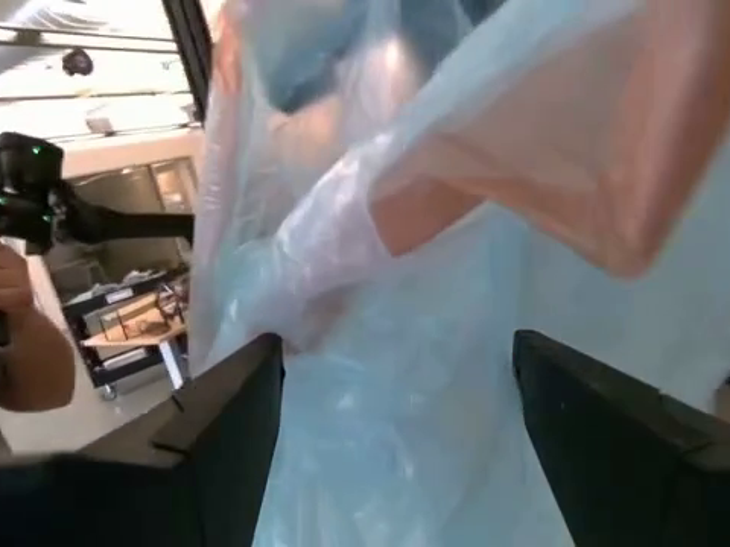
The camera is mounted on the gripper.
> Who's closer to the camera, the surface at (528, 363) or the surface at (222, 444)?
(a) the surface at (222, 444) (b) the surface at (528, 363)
a
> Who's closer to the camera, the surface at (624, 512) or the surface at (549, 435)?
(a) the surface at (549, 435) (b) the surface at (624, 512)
b
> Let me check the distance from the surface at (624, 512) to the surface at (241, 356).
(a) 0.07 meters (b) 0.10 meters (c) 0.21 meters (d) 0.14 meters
a
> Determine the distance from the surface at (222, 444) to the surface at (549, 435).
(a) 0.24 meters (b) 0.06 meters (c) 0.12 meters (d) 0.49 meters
b
